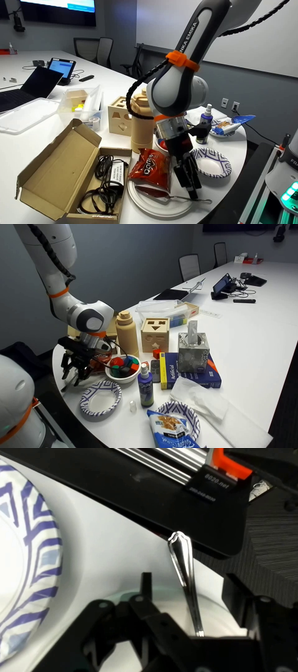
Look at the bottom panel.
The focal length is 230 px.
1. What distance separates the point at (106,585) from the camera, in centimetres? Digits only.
18.5
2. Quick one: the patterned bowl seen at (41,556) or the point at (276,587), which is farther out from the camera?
point at (276,587)
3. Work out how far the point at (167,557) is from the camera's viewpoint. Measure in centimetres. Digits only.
21.3
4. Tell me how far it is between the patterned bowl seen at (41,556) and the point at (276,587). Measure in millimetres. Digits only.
1269
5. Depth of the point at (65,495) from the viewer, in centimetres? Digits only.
19.1
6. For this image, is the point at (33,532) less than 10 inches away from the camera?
Yes.
